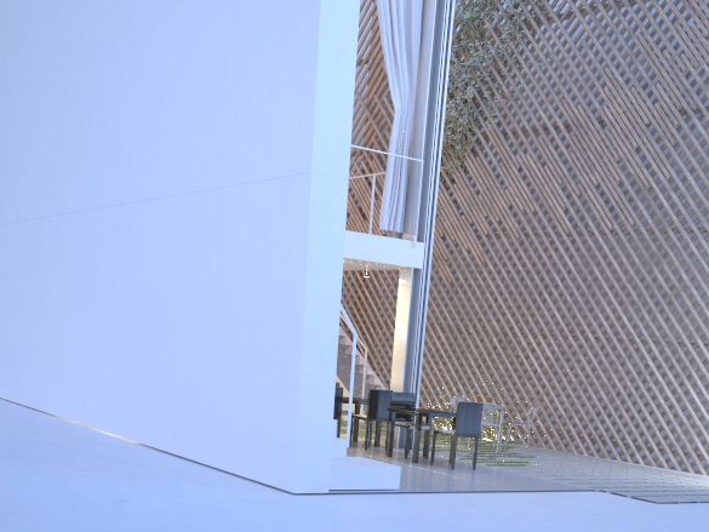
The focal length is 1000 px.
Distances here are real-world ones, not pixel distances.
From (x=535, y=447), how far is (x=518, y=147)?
2.45 metres

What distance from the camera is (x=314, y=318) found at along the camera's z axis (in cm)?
484

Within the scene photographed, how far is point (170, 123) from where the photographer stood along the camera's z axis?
617cm

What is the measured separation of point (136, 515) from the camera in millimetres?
3893

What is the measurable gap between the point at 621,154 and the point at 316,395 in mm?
4435

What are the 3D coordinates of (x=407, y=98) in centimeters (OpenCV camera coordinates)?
(36, -101, 759)

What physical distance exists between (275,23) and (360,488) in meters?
2.06

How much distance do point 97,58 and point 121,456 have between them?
2.58 meters

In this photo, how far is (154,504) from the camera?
4.18 m

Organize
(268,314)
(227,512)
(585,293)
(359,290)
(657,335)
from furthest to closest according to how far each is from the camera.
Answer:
(359,290), (585,293), (657,335), (268,314), (227,512)

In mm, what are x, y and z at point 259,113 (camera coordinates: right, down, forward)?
(-432, -639, 5296)

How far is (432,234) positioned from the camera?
7553 millimetres

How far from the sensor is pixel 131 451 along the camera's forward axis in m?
6.01

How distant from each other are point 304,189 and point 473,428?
2180mm

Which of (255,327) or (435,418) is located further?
(435,418)

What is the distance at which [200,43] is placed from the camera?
5.88 m

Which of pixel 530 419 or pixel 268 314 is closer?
pixel 268 314

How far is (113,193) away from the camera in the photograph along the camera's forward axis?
22.6 feet

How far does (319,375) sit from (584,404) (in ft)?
13.6

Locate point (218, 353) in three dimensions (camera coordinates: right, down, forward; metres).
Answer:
(-0.71, 0.43, 5.53)

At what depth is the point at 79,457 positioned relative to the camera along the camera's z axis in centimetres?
554

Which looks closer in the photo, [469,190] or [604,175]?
[604,175]

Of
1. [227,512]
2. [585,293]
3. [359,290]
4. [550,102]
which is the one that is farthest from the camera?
[359,290]
